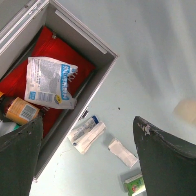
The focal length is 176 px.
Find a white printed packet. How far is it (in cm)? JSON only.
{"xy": [49, 81], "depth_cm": 33.0}
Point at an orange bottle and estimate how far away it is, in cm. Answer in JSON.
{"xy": [14, 108], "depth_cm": 31.3}
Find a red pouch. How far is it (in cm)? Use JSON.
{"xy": [55, 50], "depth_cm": 34.8}
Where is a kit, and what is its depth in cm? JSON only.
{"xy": [100, 79], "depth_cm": 31.3}
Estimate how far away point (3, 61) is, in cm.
29.8
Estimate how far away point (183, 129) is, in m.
0.50
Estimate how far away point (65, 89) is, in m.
0.33
